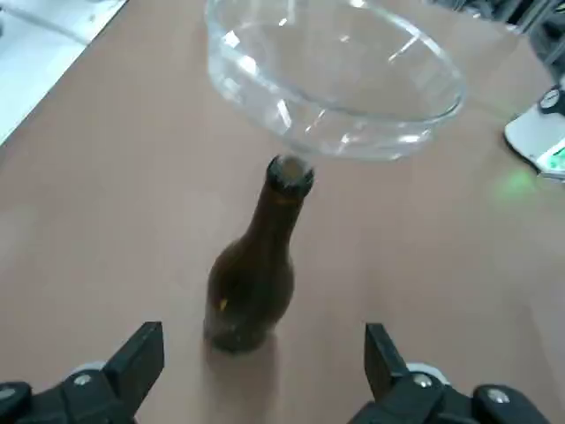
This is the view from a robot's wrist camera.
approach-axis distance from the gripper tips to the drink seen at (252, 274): 130 mm
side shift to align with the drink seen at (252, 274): 21 mm left
